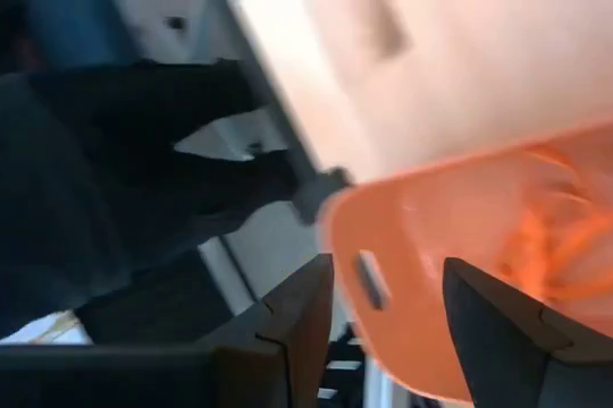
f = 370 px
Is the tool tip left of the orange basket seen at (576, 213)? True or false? true
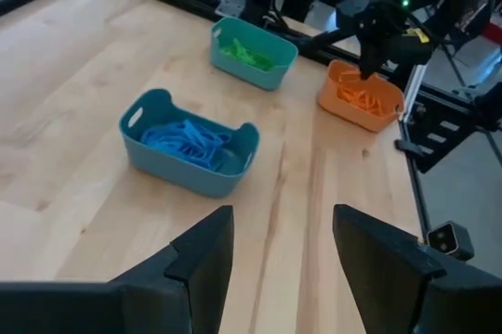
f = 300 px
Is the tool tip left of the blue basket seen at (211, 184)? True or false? false
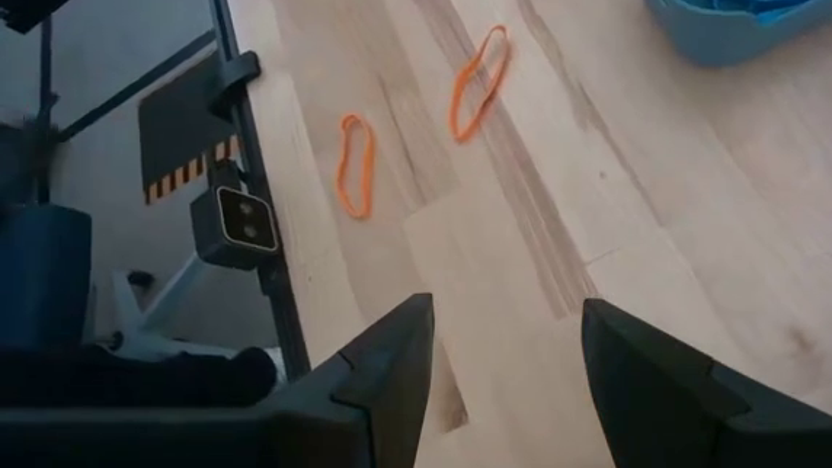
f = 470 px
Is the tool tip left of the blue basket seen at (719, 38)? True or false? true
